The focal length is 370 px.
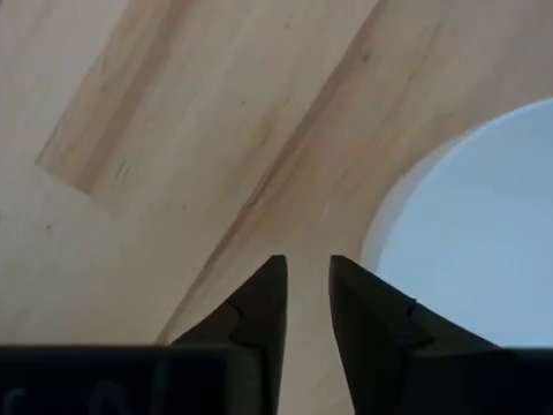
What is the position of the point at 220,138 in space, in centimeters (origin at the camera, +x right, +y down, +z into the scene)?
(-2.7, -3.3, 18.1)

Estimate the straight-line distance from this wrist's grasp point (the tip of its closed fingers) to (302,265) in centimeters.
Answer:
8.8

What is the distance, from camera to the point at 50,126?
0.569ft

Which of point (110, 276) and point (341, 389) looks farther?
point (341, 389)

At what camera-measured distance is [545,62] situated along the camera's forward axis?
0.195 meters

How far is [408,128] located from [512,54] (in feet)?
0.220

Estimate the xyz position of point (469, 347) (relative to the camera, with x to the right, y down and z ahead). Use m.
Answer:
(0.030, 0.022, 0.057)

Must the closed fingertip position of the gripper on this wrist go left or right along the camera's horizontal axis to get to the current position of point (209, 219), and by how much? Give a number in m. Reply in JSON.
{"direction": "left", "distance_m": 0.044}

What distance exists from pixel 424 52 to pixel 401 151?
0.050m

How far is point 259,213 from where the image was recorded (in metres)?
0.189

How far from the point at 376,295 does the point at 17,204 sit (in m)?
0.177

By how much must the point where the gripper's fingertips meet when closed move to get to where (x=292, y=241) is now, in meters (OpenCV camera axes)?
(-0.002, -0.003, 0.084)

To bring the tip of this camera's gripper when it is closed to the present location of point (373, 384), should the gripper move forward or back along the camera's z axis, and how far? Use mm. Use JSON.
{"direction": "back", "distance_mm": 38}

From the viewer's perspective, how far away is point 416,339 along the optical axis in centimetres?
6.0

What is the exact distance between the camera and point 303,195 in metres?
0.190

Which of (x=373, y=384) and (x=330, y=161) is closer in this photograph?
(x=373, y=384)

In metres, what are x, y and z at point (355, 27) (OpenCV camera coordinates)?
(0.038, -0.087, 0.179)

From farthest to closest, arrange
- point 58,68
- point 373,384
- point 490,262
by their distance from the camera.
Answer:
point 490,262, point 58,68, point 373,384

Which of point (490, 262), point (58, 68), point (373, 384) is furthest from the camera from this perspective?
point (490, 262)

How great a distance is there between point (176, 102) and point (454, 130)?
0.141 meters

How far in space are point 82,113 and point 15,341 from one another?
0.121m

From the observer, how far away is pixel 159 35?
17.2 cm

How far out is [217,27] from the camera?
0.173 m

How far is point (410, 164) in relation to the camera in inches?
7.64

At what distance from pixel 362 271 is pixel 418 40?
0.469 feet

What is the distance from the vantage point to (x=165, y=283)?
19.1 cm

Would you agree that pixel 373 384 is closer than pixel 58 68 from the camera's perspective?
Yes
